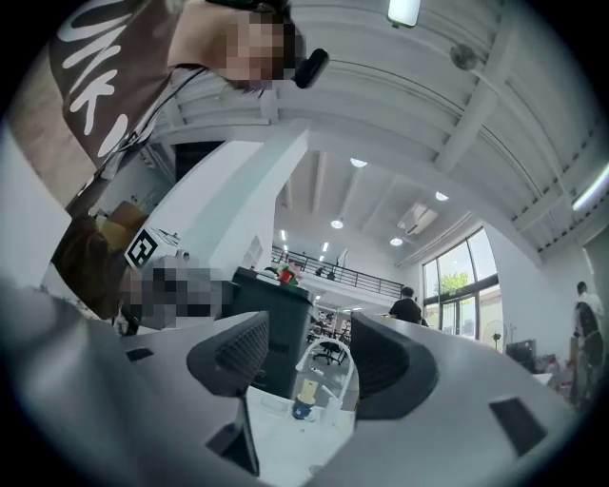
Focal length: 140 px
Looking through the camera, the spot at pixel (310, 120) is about 129.4 centimeters away.
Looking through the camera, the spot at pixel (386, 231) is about 694.9 centimeters away.
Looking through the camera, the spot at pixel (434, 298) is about 462.3 centimeters away.
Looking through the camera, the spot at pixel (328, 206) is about 724.2 centimeters away.
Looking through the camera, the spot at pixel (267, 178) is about 82.4 centimeters away.
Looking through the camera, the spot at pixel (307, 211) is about 810.2 centimeters away.
